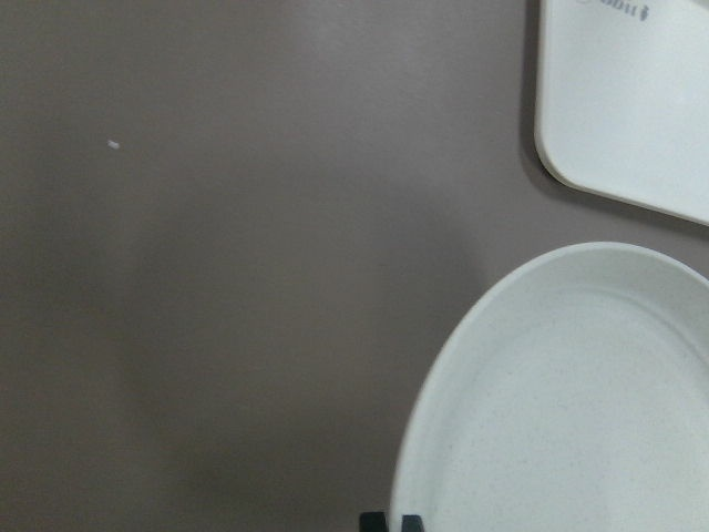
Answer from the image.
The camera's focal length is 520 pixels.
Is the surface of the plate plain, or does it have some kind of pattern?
It is covered in fine, faint speckles.

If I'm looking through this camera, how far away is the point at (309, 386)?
200 millimetres

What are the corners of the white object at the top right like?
Its visible lower-left corner is rounded.

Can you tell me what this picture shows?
A pale plate with a raised rim and part of a white object with rounded edges sit on a plain grey-brown surface, with two small dark gripper tips at the bottom edge.

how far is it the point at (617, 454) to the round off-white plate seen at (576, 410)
27 millimetres

